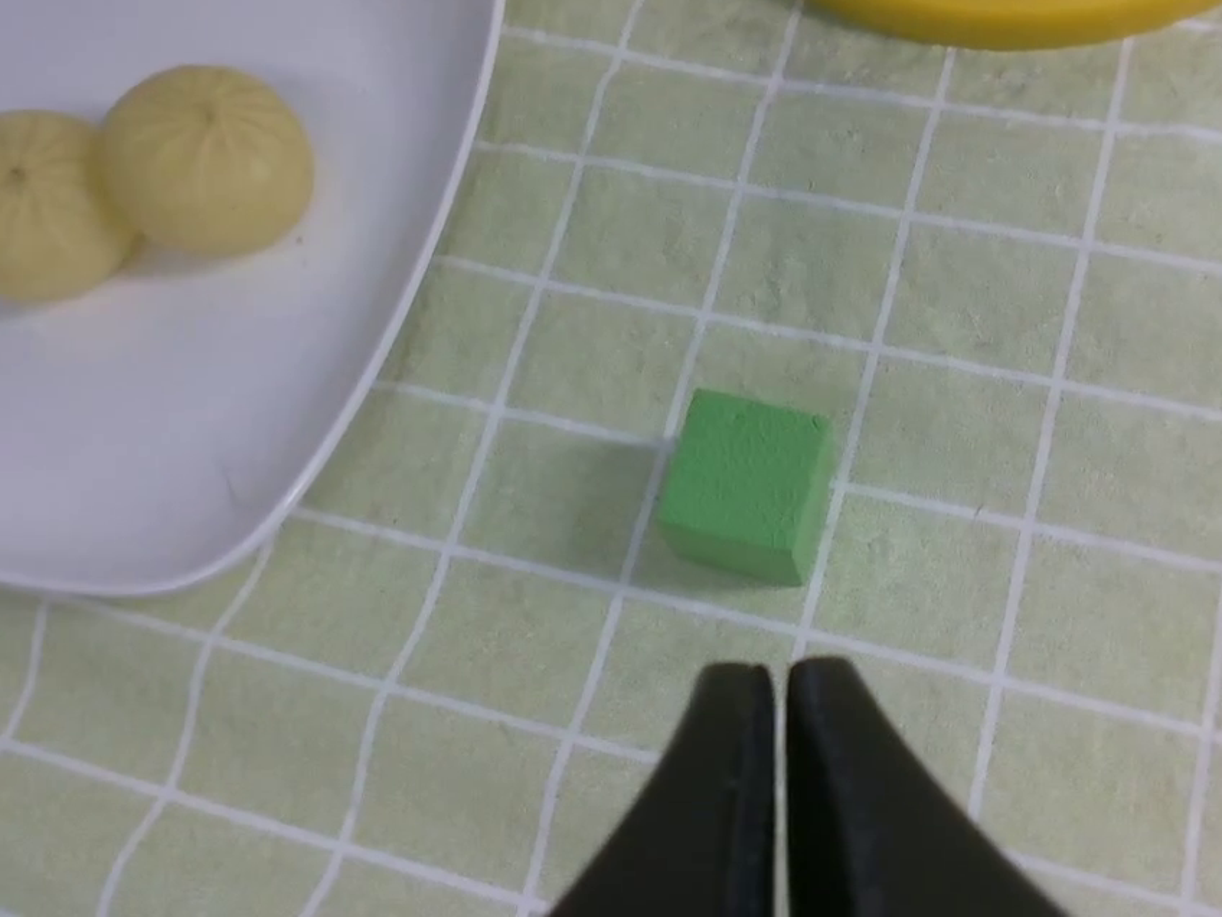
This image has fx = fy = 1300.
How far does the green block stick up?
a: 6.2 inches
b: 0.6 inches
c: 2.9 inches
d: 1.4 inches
d: 1.4 inches
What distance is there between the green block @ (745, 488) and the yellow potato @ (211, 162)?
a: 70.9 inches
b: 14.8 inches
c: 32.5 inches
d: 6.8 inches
d: 6.8 inches
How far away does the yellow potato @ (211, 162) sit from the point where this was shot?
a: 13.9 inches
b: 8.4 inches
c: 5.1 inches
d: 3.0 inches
a: 13.9 inches
